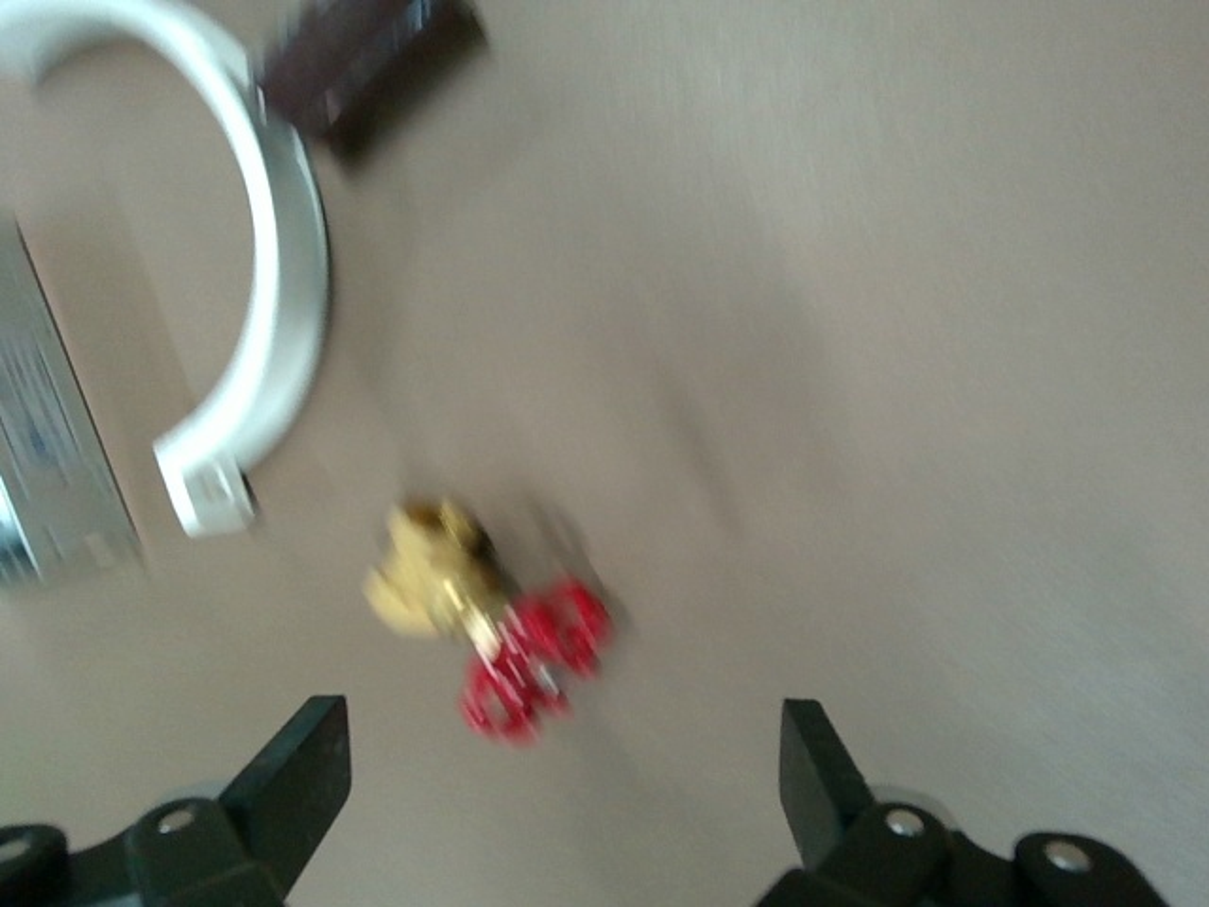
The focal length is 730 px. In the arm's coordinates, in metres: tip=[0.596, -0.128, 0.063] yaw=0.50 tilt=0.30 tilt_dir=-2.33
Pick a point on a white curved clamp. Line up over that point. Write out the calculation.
White curved clamp: at (257, 395)
Where the gripper would land: (639, 622)
Error right in the picture: about -0.118 m
Error up in the picture: about 0.071 m
Picture right, in the arm's axes = (cos(yaw), sin(yaw)) = (cos(0.50), sin(0.50)) = (0.878, 0.479)
Picture up, in the arm's axes = (-sin(yaw), cos(yaw)) = (-0.479, 0.878)
Move = error right * picture right + error up * picture up = -0.118 * (0.878, 0.479) + 0.071 * (-0.479, 0.878) = (-0.138, 0.006) m
Target = tip + move = (0.596, -0.128) + (-0.138, 0.006) = (0.458, -0.122) m
Distance to move = sqrt((-0.138)^2 + 0.006^2) = 0.138 m
Lined up already (within 0.02 m)? 0.138 >= 0.02, so no
